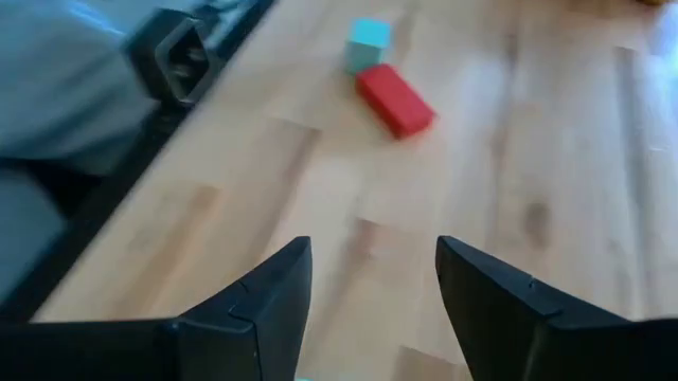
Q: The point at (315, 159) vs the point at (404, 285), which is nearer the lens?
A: the point at (404, 285)
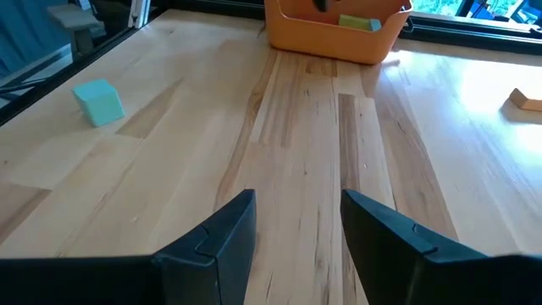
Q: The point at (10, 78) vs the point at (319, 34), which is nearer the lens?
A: the point at (319, 34)
